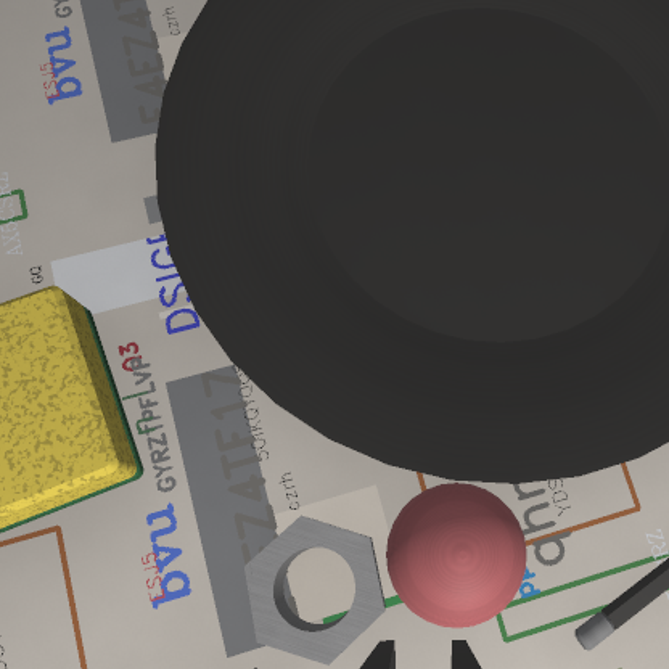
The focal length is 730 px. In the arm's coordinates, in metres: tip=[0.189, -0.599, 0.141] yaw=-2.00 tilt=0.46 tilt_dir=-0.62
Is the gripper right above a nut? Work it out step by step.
Nut: at (277, 610)
Going straight down, the gripper lands at: (415, 622)
Error right in the image: about -0.041 m
Error up in the image: about 0.006 m
Image right, in the arm's axes = (cos(yaw), sin(yaw)) = (cos(-2.00), sin(-2.00)) = (-0.416, -0.909)
Image up, in the arm's axes = (-sin(yaw), cos(yaw)) = (0.909, -0.416)
Move = error right * image right + error up * image up = -0.041 * (-0.416, -0.909) + 0.006 * (0.909, -0.416) = (0.023, 0.035) m
Target = tip + move = (0.189, -0.599) + (0.023, 0.035) = (0.212, -0.564) m
Length of the move = sqrt(0.023^2 + 0.035^2) = 0.042 m
Lined up (within 0.02 m)? 0.042 >= 0.02, so no
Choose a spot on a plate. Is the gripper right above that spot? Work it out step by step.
Plate: at (491, 214)
Going straight down, the gripper lands at: (415, 622)
Error right in the image: about 0.028 m
Error up in the image: about 0.143 m
Image right, in the arm's axes = (cos(yaw), sin(yaw)) = (cos(-2.00), sin(-2.00)) = (-0.416, -0.909)
Image up, in the arm's axes = (-sin(yaw), cos(yaw)) = (0.909, -0.416)
Move = error right * image right + error up * image up = 0.028 * (-0.416, -0.909) + 0.143 * (0.909, -0.416) = (0.118, -0.085) m
Target = tip + move = (0.189, -0.599) + (0.118, -0.085) = (0.307, -0.684) m
Length of the move = sqrt(0.118^2 + (-0.085)^2) = 0.145 m
Lined up (within 0.02 m)? 0.145 >= 0.02, so no
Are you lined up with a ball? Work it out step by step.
Ball: at (455, 555)
Going straight down, the gripper lands at: (415, 622)
Error right in the image: about 0.010 m
Error up in the image: about 0.021 m
Image right, in the arm's axes = (cos(yaw), sin(yaw)) = (cos(-2.00), sin(-2.00)) = (-0.416, -0.909)
Image up, in the arm's axes = (-sin(yaw), cos(yaw)) = (0.909, -0.416)
Move = error right * image right + error up * image up = 0.010 * (-0.416, -0.909) + 0.021 * (0.909, -0.416) = (0.015, -0.018) m
Target = tip + move = (0.189, -0.599) + (0.015, -0.018) = (0.204, -0.617) m
Length of the move = sqrt(0.015^2 + (-0.018)^2) = 0.023 m
Lined up (within 0.02 m)? 0.023 >= 0.02, so no
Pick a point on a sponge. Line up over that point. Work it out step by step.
Sponge: at (18, 418)
Going straight down, the gripper lands at: (415, 622)
Error right in the image: about -0.120 m
Error up in the image: about 0.063 m
Image right, in the arm's axes = (cos(yaw), sin(yaw)) = (cos(-2.00), sin(-2.00)) = (-0.416, -0.909)
Image up, in the arm's axes = (-sin(yaw), cos(yaw)) = (0.909, -0.416)
Move = error right * image right + error up * image up = -0.120 * (-0.416, -0.909) + 0.063 * (0.909, -0.416) = (0.107, 0.083) m
Target = tip + move = (0.189, -0.599) + (0.107, 0.083) = (0.296, -0.516) m
Length of the move = sqrt(0.107^2 + 0.083^2) = 0.135 m
Already lined up (within 0.02 m)? 0.135 >= 0.02, so no
